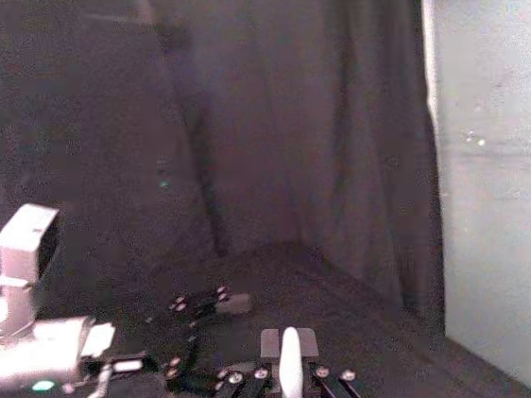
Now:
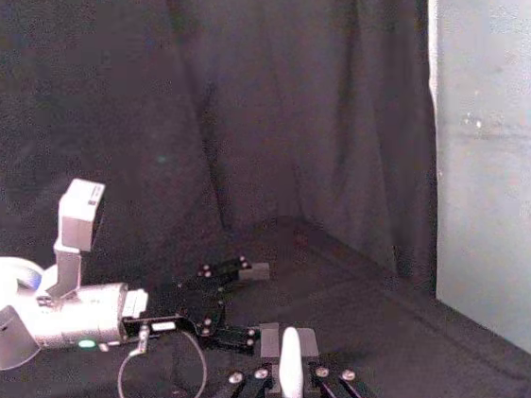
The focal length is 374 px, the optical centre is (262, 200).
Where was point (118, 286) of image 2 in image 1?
[81, 321]
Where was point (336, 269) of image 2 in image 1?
[332, 298]
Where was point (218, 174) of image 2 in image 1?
[212, 197]
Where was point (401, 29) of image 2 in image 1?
[396, 47]
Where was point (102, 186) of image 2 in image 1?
[53, 212]
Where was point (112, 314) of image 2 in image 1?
[72, 352]
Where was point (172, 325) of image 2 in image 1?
[137, 365]
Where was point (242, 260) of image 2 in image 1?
[220, 291]
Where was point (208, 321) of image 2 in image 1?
[176, 361]
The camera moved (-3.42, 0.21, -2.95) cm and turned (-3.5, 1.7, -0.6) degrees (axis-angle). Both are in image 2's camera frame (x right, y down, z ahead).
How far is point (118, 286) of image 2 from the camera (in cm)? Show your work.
In image 1: (81, 321)
Lens distortion: small
Without the rotation = (81, 321) rotated by (3.5, -1.7, 0.6) degrees = (69, 296)
Parallax in x = 69 - 118 = -49 px
Pixels from centre = 69 - 262 = -193 px
Depth = (focal length * move right - pixels from centre * move ahead) / parallax = (374 * (-3.42) - (-193) * (-2.95)) / (-49) = (-1279.08 - 569.35) / (-49) = -1848.43 / (-49) = 37.7 cm
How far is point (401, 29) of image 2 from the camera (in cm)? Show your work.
In image 1: (396, 47)
Lens distortion: small
Without the rotation = (396, 47) rotated by (3.5, -1.7, 0.6) degrees = (389, 23)
Parallax in x = 389 - 401 = -12 px
Pixels from centre = 389 - 262 = 127 px
Depth = (focal length * move right - pixels from centre * move ahead) / parallax = (374 * (-3.42) - 127 * (-2.95)) / (-12) = (-1279.08 - (-374.65)) / (-12) = -904.43 / (-12) = 75.4 cm
